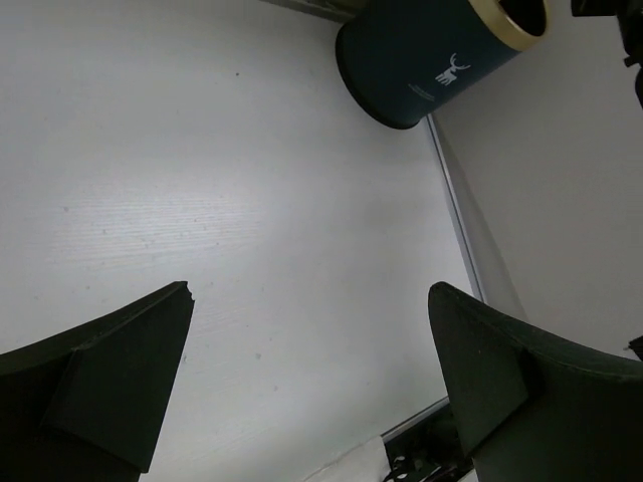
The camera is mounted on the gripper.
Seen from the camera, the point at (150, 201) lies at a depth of 45 centimeters.
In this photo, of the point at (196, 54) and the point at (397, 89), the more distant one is the point at (397, 89).
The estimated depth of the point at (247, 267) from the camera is 50 centimeters.
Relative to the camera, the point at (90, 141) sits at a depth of 43 centimeters.
